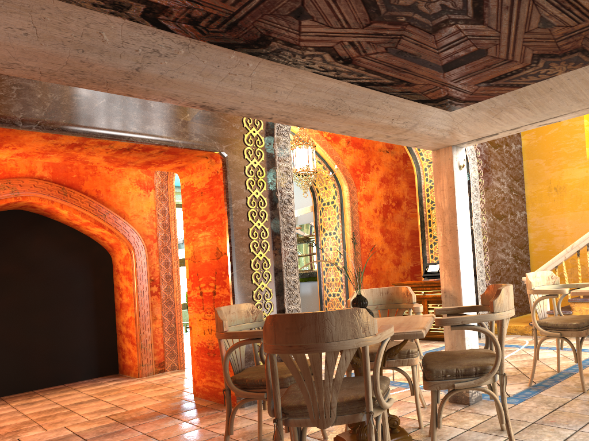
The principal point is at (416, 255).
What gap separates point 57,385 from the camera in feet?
23.9

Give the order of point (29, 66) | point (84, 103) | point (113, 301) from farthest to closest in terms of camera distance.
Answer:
point (113, 301) → point (84, 103) → point (29, 66)

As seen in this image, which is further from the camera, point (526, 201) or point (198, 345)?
point (526, 201)

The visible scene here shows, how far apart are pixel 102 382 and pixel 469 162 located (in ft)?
21.7

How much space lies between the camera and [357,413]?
2712 millimetres

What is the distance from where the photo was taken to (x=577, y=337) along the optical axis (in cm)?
479

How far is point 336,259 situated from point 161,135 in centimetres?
627

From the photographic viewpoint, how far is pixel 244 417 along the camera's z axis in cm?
485

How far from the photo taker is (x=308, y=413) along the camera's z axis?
2679 mm

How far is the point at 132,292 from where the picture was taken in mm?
7405

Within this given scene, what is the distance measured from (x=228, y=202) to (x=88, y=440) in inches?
101

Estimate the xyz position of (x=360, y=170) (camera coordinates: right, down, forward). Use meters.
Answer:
(-1.19, -1.90, 10.98)

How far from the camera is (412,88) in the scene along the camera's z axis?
10.8ft

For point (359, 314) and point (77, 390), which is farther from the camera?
point (77, 390)

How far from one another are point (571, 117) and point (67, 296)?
298 inches

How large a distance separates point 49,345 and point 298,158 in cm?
467

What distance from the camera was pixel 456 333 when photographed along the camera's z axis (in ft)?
15.4

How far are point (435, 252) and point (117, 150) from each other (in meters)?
5.42

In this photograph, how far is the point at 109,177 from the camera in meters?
7.24

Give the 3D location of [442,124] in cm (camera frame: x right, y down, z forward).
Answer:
(23, -109, 407)

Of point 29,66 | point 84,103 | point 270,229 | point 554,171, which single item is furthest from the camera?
point 554,171

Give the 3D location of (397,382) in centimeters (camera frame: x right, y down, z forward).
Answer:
(-16, 149, 577)

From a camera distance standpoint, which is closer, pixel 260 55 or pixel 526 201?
pixel 260 55
